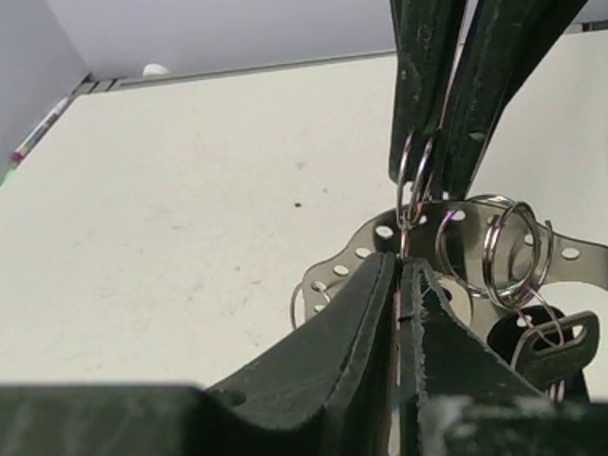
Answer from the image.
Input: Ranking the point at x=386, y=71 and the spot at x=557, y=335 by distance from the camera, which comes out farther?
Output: The point at x=386, y=71
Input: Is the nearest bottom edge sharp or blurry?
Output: blurry
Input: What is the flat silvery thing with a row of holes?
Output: a perforated metal plate
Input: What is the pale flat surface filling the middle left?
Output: table
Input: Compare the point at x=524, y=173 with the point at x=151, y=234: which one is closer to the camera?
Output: The point at x=524, y=173
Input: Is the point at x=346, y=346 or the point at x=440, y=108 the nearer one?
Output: The point at x=346, y=346
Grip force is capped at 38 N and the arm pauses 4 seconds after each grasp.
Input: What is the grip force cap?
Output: 38 N
